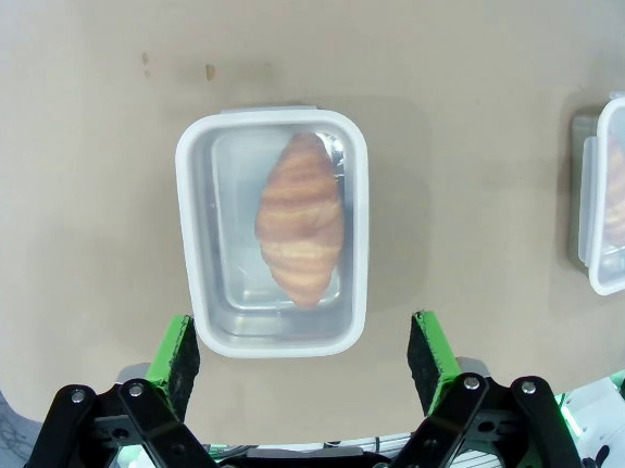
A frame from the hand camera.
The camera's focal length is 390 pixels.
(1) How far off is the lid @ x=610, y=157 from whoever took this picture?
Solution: Around 282 mm.
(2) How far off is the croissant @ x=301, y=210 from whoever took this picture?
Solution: Around 291 mm.
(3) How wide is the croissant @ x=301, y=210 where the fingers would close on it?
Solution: 67 mm or so.
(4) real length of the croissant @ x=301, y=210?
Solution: My estimate is 141 mm.
